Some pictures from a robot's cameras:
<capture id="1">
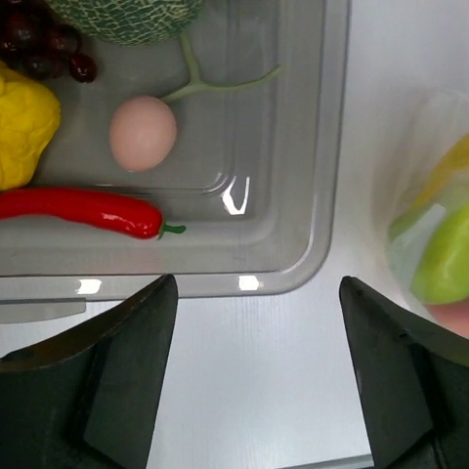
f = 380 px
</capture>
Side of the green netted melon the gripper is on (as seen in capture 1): right
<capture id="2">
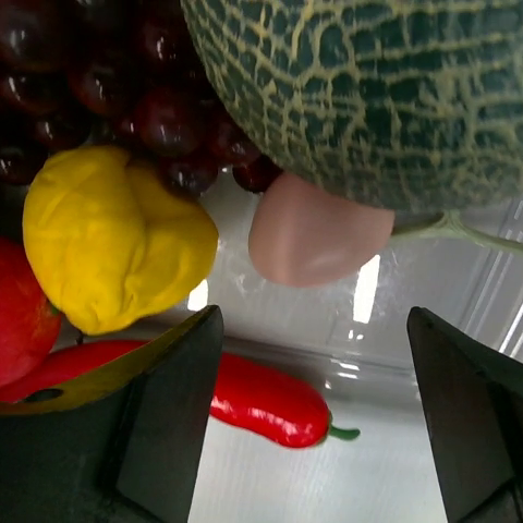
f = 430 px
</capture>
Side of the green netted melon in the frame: right.
